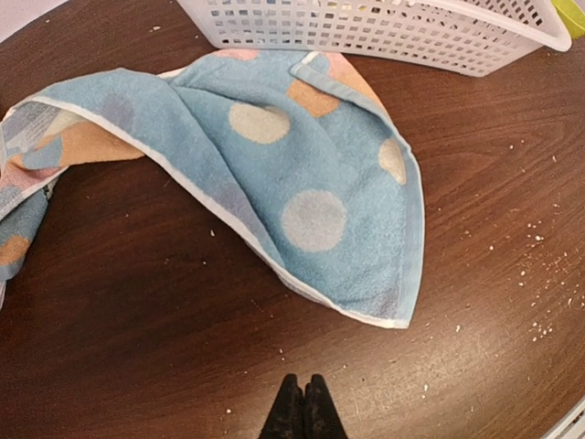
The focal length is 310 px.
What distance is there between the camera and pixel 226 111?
0.678 feet

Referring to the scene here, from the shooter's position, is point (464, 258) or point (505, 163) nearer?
point (464, 258)

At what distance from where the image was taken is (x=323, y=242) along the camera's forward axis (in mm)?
206

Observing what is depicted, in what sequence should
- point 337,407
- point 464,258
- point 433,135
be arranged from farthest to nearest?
point 433,135 → point 464,258 → point 337,407

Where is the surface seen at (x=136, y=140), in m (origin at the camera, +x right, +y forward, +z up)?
(-0.122, 0.201, 0.065)

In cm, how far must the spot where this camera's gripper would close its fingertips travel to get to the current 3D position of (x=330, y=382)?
11.5

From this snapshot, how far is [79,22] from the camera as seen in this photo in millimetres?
260

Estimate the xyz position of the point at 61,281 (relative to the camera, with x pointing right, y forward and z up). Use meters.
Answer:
(-0.193, 0.195, -0.043)

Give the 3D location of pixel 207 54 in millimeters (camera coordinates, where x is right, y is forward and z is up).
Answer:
(-82, 232, 152)

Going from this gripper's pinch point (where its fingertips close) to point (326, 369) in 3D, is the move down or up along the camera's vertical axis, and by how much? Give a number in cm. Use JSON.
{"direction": "down", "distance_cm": 4.3}

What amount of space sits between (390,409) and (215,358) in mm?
130

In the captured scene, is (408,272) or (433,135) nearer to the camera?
(408,272)

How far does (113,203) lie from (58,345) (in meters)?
0.127

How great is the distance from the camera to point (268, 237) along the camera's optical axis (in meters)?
0.192

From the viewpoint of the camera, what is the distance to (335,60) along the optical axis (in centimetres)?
24.5

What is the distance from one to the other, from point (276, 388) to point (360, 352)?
63 millimetres

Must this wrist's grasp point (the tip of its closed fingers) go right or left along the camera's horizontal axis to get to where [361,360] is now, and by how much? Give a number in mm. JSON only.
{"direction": "right", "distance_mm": 41}

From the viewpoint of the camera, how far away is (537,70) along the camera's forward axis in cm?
27.9

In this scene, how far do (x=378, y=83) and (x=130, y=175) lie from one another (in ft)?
0.742

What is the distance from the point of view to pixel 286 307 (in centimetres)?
20.3

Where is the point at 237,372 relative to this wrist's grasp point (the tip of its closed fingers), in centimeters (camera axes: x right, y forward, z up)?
(-4.4, 9.8, -4.5)

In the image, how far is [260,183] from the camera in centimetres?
20.2

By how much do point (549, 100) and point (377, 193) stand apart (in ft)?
0.939

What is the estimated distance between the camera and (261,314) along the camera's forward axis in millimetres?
201

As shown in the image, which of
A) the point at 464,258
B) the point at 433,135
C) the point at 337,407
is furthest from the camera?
the point at 433,135

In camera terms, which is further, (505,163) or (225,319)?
(505,163)
